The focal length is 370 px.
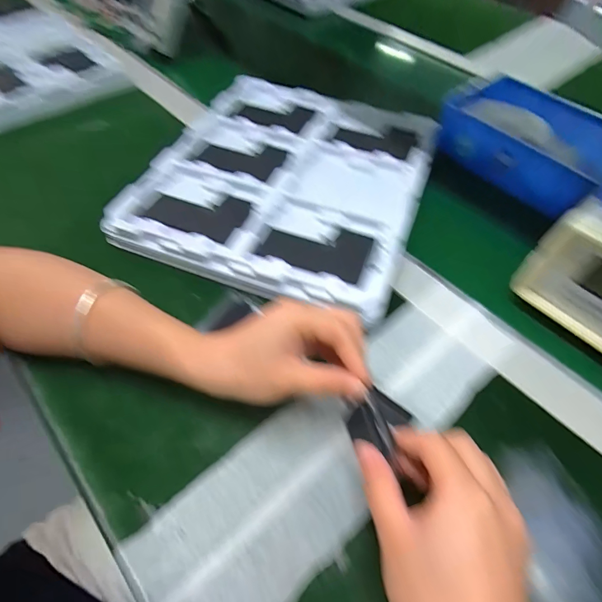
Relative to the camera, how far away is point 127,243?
0.370m

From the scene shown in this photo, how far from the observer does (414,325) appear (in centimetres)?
33.7

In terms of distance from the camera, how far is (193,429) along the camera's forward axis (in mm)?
280

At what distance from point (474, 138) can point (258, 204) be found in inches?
11.30

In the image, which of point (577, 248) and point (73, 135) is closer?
point (577, 248)

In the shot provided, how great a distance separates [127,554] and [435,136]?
1.744ft

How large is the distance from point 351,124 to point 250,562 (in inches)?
19.45

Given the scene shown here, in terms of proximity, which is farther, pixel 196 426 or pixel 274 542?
pixel 196 426

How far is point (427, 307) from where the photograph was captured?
34.6 cm

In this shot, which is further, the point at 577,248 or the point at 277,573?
the point at 577,248

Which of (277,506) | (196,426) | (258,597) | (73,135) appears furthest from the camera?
(73,135)

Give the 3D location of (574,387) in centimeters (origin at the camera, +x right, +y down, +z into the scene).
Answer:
(22.7, 7.2, 30.5)

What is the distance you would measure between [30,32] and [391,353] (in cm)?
75.1

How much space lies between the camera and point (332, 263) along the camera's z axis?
359 millimetres

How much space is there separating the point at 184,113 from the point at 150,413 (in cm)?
56.5

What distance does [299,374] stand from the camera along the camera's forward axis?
233mm

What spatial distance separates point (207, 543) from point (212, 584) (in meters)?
0.022

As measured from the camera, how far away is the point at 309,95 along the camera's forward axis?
503 millimetres

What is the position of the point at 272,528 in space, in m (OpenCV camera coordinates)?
(-0.019, 0.152, 0.245)

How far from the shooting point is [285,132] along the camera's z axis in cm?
45.6

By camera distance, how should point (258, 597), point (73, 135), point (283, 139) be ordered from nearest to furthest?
point (258, 597)
point (283, 139)
point (73, 135)

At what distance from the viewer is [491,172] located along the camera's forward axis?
460 millimetres

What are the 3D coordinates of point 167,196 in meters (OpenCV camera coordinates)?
(-0.145, -0.113, 0.399)
